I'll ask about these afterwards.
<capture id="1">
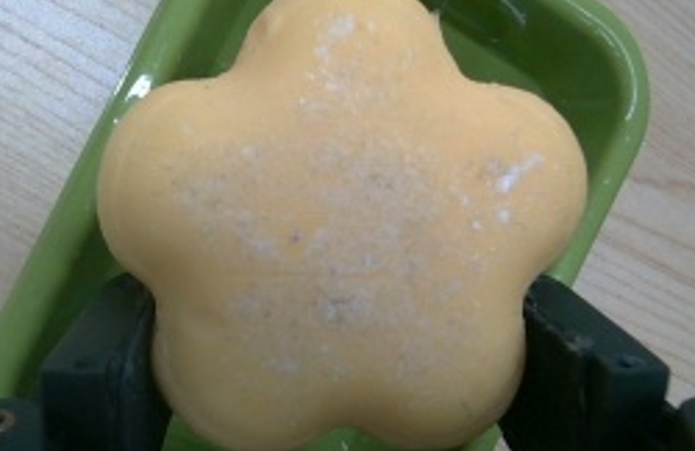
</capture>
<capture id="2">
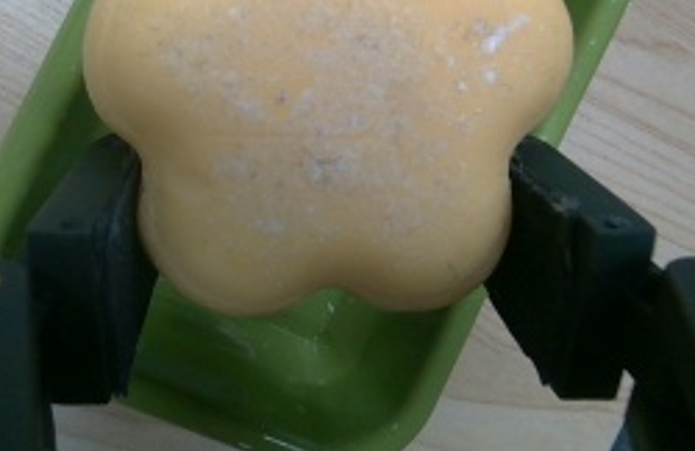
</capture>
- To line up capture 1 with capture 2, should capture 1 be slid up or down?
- Up.
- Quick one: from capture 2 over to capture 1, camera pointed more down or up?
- Up.
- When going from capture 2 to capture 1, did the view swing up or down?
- Up.
